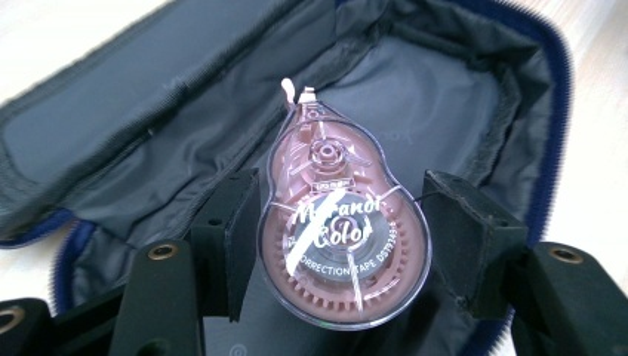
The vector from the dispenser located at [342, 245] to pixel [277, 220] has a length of 19 mm.
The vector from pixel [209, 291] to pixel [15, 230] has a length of 96 mm.
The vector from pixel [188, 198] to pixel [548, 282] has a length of 131 mm.
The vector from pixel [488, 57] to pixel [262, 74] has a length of 118 mm.
